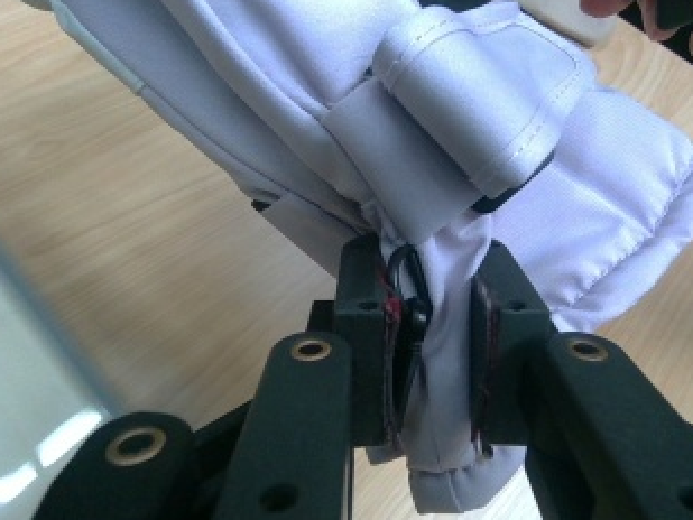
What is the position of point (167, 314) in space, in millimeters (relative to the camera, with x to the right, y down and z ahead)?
(-86, 26, 239)

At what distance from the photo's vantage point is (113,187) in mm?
273

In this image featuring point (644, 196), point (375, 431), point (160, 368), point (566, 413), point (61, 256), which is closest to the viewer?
point (566, 413)

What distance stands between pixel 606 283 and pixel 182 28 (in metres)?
0.108

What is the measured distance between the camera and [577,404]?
59mm

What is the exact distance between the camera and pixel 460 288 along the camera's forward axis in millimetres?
91

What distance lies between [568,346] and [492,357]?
0.012 meters

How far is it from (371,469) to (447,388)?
5.72 inches

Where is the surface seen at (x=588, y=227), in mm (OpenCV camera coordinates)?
(61, -8, 120)

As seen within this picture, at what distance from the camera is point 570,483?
65 mm

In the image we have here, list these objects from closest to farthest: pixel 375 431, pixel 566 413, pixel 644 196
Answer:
pixel 566 413, pixel 375 431, pixel 644 196

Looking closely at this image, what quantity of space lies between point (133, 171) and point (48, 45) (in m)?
0.120

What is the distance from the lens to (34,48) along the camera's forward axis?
1.042 ft

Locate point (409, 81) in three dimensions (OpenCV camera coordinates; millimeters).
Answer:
(11, -30, 80)

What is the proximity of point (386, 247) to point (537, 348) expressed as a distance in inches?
1.32

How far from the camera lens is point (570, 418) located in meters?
0.060

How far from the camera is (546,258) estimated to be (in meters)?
0.112

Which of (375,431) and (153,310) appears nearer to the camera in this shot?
(375,431)

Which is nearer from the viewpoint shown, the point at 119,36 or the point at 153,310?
the point at 119,36

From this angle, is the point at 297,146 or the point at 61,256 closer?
the point at 297,146

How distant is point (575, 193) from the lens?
125mm

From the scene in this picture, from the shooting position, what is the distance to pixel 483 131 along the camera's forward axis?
0.078 metres

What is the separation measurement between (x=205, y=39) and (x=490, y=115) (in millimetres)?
54
